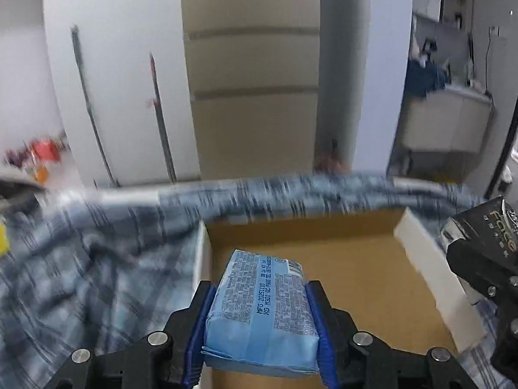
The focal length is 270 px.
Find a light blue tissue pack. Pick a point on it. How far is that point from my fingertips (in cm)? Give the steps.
Where the fingertips would meet: at (259, 288), depth ~ 13.1 cm
Light blue tissue pack: at (262, 312), depth ~ 9.1 cm
Forward = object depth - fingertip depth = 9.1 - 13.1 = -4.0 cm
Right of the fingertips ~ 0.1 cm
Down from the fingertips ~ -0.1 cm
Distance = sqrt(forward**2 + right**2 + down**2) = sqrt((-4.0)**2 + 0.1**2 + (-0.1)**2) = 4.0 cm
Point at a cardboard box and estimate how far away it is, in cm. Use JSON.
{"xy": [347, 273], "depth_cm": 26.7}
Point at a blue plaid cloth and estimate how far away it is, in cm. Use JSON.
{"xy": [43, 295], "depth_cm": 20.0}
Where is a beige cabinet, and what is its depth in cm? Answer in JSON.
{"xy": [252, 55], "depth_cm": 87.1}
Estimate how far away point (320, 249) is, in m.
0.293
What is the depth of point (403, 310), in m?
0.228
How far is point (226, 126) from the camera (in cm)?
104.3
